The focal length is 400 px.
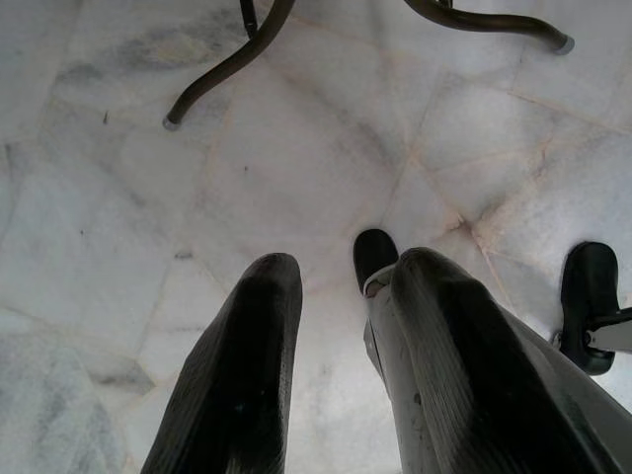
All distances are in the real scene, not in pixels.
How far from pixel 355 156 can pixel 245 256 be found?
241 mm

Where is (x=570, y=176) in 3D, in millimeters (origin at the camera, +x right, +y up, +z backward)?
(386, 96, -613)

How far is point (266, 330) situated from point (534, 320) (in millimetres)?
654

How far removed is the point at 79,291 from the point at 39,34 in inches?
18.51

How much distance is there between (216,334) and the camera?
0.066 m

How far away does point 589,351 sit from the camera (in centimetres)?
57.4

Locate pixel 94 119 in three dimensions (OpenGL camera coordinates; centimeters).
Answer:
(-38.8, 20.5, -69.1)

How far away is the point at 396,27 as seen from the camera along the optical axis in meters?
0.639

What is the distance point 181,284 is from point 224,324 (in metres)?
0.642

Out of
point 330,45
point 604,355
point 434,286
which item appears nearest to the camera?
point 434,286

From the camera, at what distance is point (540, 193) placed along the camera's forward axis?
616mm

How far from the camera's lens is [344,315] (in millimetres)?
644

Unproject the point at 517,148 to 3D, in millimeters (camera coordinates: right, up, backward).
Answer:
(309, 140, -621)

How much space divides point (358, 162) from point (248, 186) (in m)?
0.183

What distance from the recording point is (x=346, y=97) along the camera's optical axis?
64.9cm

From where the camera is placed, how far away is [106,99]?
68.9 centimetres

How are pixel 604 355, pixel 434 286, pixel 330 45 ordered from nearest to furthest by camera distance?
pixel 434 286 < pixel 604 355 < pixel 330 45

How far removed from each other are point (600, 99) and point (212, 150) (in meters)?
0.615

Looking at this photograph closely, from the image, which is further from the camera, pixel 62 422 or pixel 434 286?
pixel 62 422

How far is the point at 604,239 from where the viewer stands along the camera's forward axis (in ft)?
1.991

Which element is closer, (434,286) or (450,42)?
(434,286)

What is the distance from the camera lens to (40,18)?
72.2cm
